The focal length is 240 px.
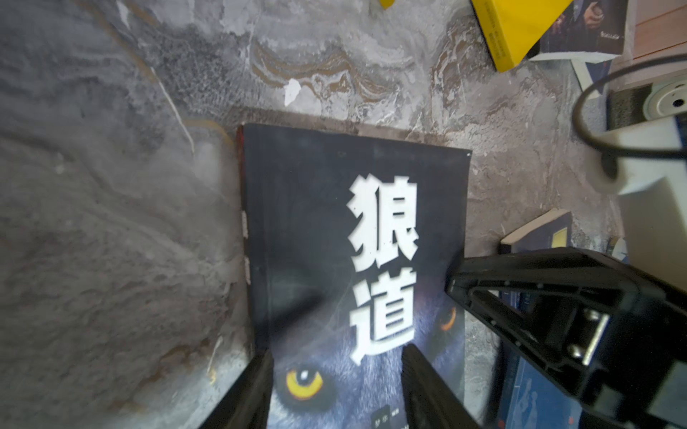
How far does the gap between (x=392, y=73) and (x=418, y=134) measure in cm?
3.9

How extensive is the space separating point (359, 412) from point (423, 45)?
20.9 cm

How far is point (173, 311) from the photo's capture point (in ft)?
0.31

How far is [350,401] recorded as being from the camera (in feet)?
0.42

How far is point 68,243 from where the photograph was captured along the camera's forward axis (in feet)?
0.26

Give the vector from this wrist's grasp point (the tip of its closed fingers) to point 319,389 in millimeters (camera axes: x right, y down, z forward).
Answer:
(-9, 28, 23)

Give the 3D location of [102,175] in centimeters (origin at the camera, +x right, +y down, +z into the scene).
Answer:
(-8.1, -1.4, 8.3)

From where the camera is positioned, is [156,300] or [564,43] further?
[564,43]

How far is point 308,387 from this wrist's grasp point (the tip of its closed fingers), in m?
0.04

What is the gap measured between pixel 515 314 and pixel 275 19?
0.20m

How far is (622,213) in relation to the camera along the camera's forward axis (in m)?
0.41

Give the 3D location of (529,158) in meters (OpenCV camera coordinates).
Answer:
(0.190, -0.056, 0.237)

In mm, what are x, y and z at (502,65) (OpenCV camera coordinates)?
(130, -113, 188)

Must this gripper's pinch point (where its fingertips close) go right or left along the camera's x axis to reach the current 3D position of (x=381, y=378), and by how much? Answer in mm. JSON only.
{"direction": "right", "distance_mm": 25}

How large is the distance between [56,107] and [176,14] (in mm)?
51

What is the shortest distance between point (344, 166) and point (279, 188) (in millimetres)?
33

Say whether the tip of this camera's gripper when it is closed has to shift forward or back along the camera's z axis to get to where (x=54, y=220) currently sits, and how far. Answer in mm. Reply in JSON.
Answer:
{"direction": "back", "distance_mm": 18}

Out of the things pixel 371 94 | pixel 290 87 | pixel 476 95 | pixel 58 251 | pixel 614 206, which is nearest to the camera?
pixel 58 251

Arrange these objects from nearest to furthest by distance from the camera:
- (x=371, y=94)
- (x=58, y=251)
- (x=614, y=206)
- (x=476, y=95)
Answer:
(x=58, y=251) < (x=371, y=94) < (x=476, y=95) < (x=614, y=206)

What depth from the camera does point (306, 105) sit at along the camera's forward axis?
0.386 feet

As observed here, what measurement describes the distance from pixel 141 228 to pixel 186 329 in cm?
4.2

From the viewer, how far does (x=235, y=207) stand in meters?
0.10

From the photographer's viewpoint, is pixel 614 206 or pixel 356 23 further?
pixel 614 206

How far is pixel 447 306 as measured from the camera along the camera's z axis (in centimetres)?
16.5

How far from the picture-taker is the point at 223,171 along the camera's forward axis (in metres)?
0.10

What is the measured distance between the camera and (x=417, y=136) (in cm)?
15.7

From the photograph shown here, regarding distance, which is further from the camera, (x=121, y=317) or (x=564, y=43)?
(x=564, y=43)
